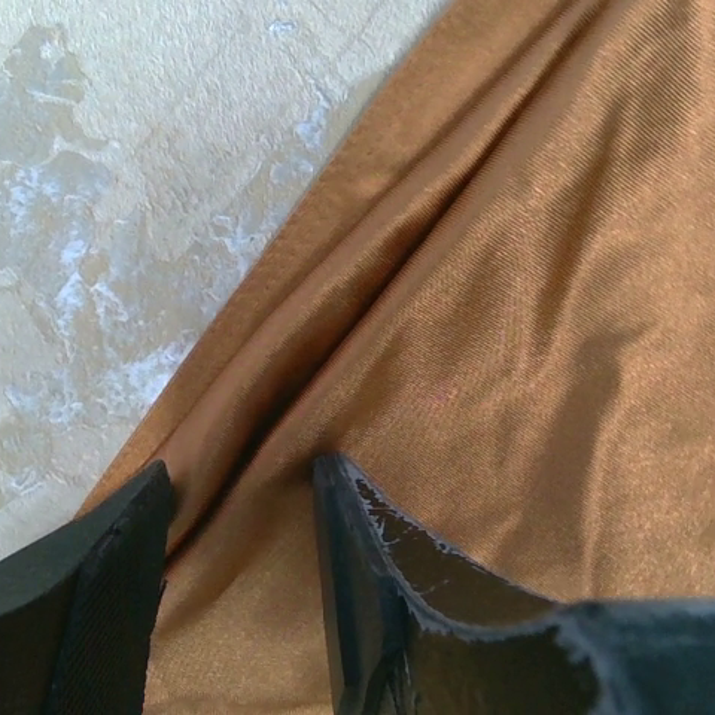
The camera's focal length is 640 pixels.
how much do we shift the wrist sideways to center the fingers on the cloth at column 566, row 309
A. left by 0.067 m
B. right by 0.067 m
B. right by 0.067 m
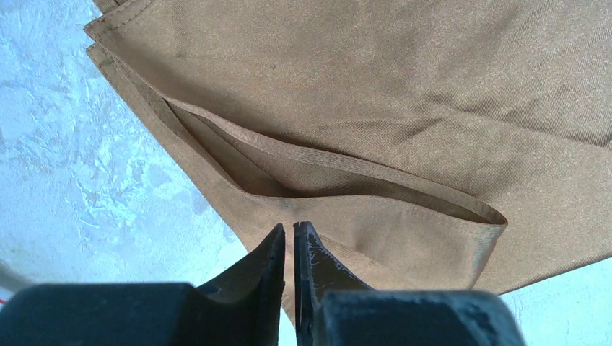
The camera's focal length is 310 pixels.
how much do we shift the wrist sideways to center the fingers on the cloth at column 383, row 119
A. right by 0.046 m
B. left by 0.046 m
A. right by 0.046 m
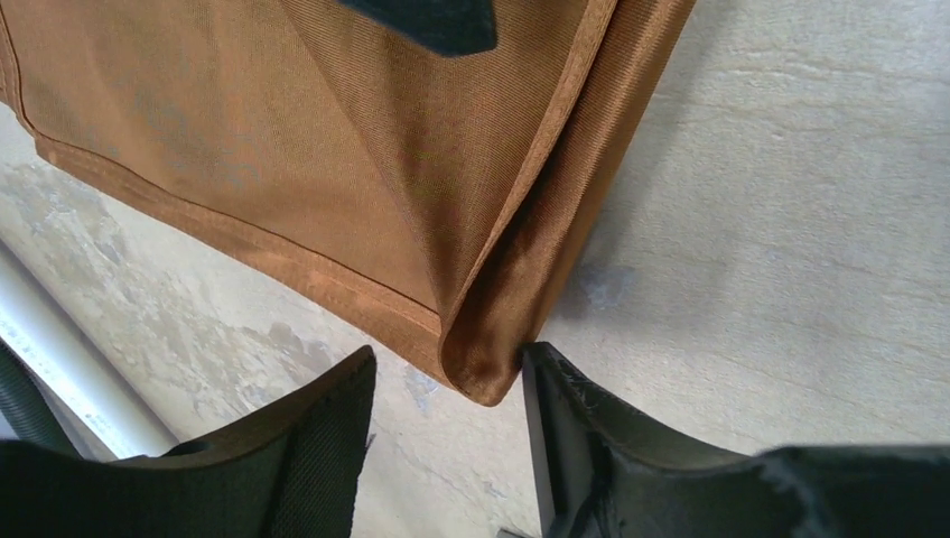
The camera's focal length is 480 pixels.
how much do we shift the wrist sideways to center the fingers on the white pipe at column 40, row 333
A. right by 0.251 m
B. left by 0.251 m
B. left by 0.251 m
